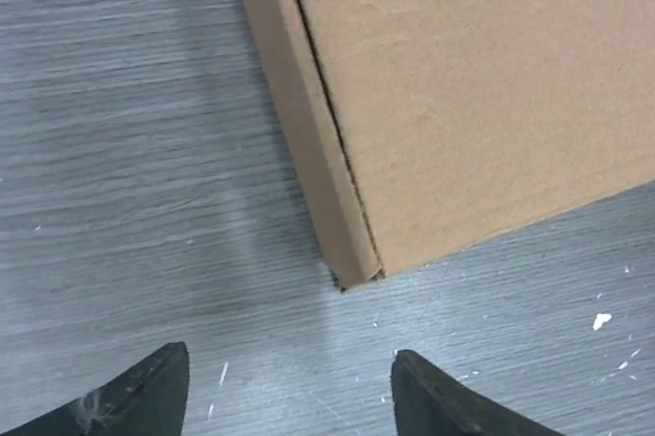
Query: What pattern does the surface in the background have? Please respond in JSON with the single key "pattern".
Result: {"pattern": "wood grain"}
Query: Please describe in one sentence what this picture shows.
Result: The picture shows part of a brown cardboard box resting on a grey, wood-grained surface marked with white specks, with the two dark fingers of a gripper at the bottom edge.
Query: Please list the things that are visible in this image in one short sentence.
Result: A cardboard box, a grey surface with a wood-grain look and two dark gripper fingers are visible.
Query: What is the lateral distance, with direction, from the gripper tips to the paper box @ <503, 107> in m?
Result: right 0.068
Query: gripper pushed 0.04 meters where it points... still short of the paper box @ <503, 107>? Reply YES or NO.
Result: YES
